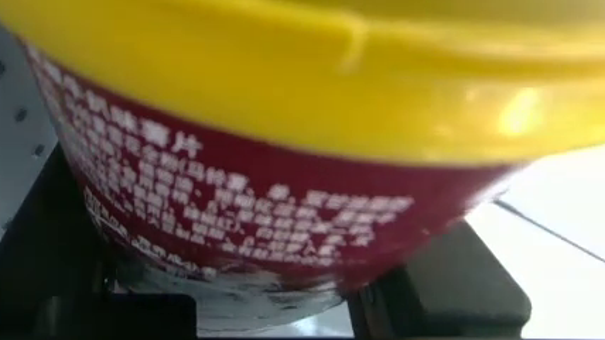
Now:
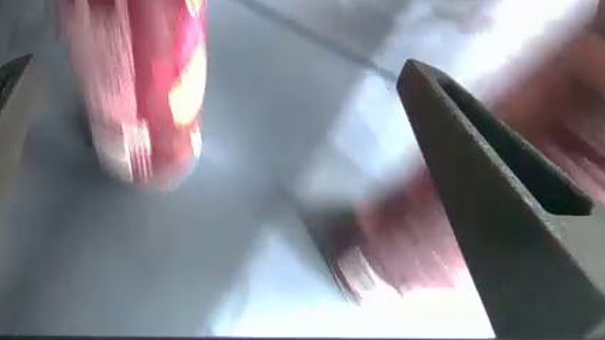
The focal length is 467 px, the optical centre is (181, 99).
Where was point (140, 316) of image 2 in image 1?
out of view
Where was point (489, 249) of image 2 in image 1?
on the gripper
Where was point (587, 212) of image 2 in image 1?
on the gripper
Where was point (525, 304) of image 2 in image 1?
on the gripper
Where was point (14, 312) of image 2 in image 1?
out of view
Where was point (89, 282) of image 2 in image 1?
out of view
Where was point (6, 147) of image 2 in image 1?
on the gripper
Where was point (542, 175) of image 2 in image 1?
on the gripper
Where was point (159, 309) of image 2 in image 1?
out of view
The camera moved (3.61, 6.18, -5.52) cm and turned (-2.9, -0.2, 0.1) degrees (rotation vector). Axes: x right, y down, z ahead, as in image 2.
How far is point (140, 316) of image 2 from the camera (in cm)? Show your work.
Match in image 1: out of view, so can't triangulate
Estimated depth ≈ 23.0 cm
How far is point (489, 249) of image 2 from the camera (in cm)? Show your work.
Match in image 1: it moves with the camera, so can't triangulate
Estimated depth ≈ 8.5 cm
